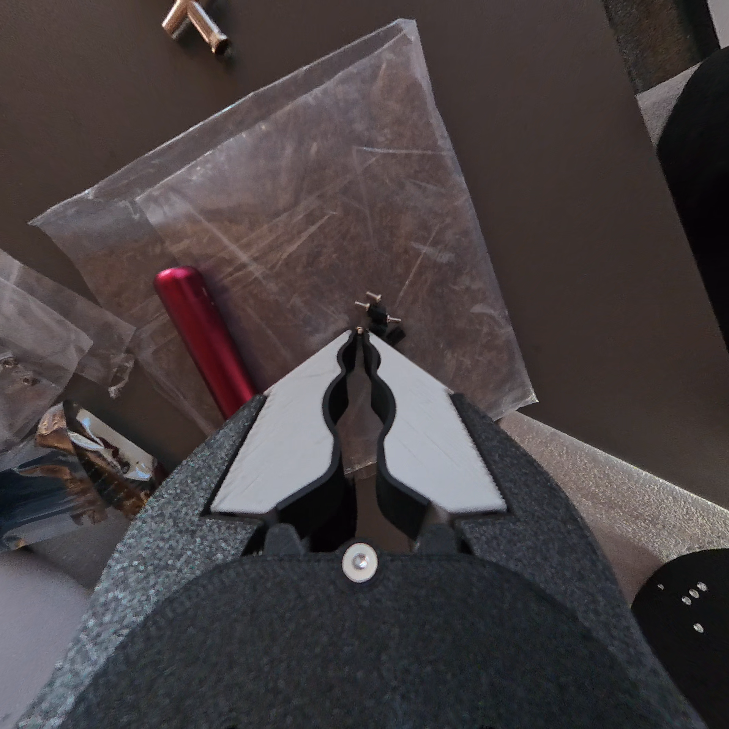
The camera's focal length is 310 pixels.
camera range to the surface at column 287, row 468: 7.2 centimeters.
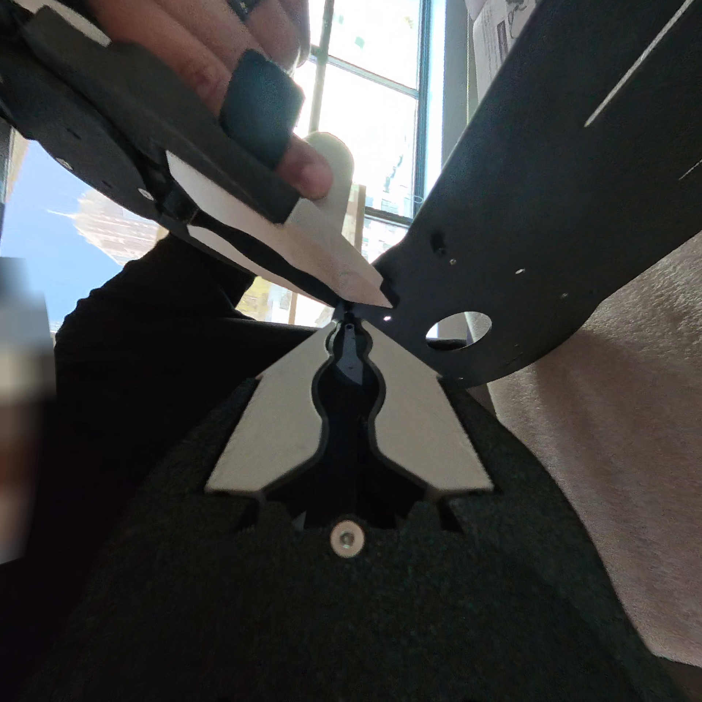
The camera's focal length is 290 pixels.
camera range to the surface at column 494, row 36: 32.9 centimeters.
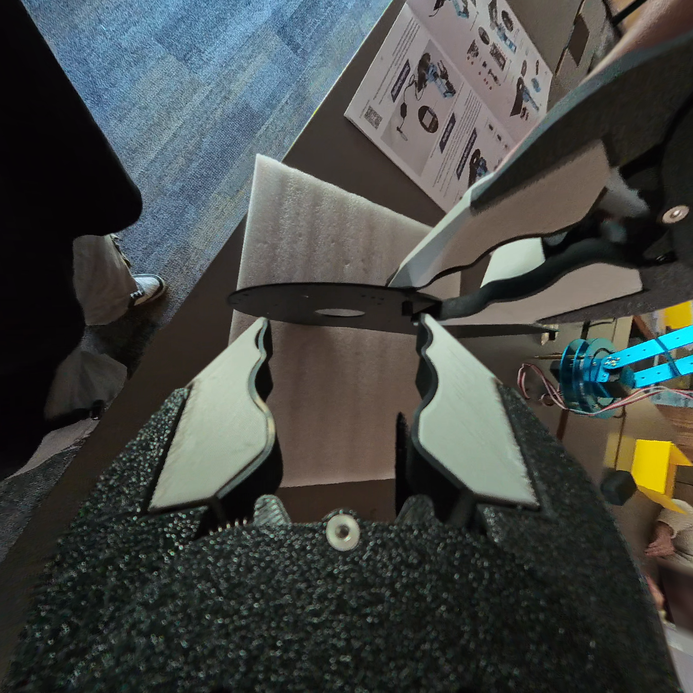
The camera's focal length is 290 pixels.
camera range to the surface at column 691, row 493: 284.9 centimeters.
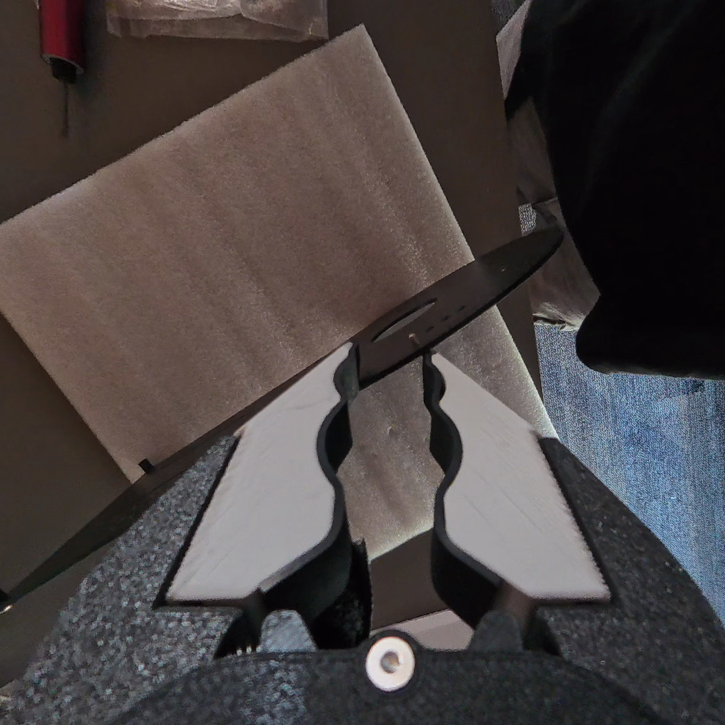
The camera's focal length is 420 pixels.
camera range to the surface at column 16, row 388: 29.6 centimeters.
